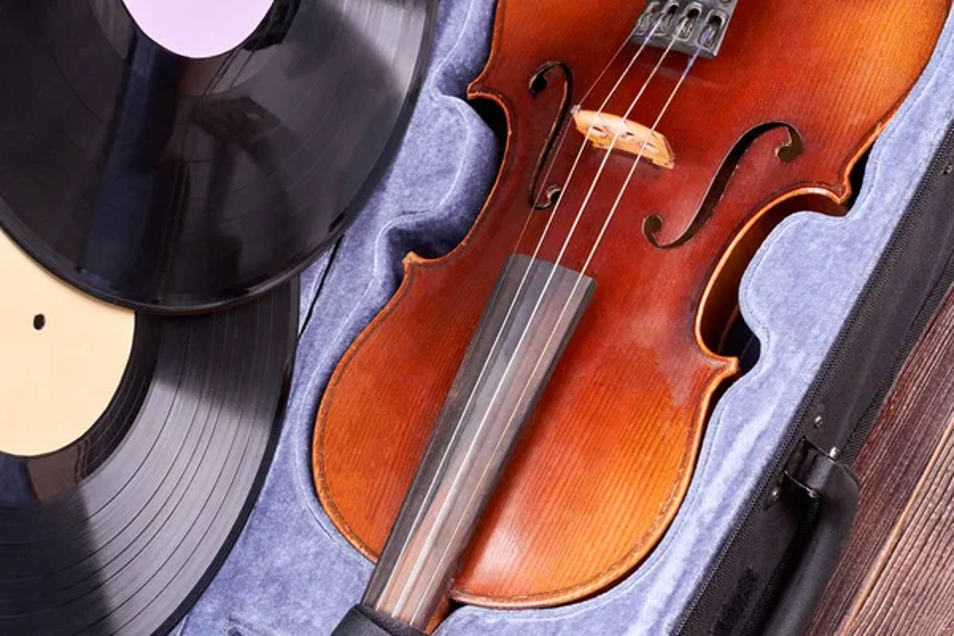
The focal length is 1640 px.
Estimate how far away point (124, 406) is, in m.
0.62
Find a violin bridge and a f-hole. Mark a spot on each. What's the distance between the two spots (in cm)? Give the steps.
Violin bridge: at (624, 137), depth ≈ 63.4 cm
F-hole: at (724, 182), depth ≈ 62.8 cm
Offset across the image ≈ 4.2 cm
Depth offset = 63.4 - 62.8 = 0.6 cm
Straight-line distance = √(offset across the image² + depth offset²) = √(4.2² + 0.6²) = 4.2 cm
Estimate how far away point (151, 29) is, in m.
0.59
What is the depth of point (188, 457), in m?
0.64
